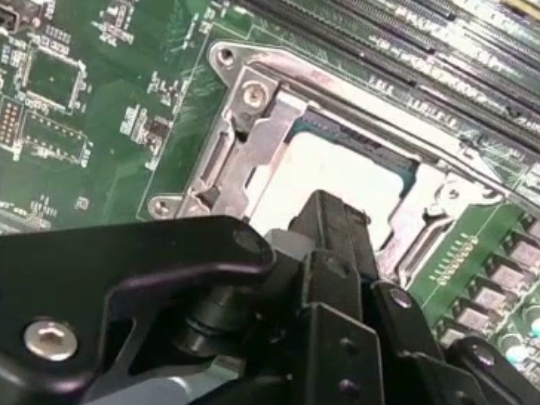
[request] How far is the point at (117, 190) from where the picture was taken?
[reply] The point at (117, 190) sits about 20.4 cm away.
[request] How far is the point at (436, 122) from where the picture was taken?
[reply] The point at (436, 122) sits about 18.3 cm away.
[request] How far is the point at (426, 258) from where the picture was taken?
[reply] The point at (426, 258) sits about 20.1 cm away.
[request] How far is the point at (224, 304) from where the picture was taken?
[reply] The point at (224, 304) sits about 10.6 cm away.
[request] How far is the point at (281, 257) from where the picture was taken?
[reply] The point at (281, 257) sits about 12.1 cm away.
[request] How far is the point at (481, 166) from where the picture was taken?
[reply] The point at (481, 166) sits about 18.8 cm away.
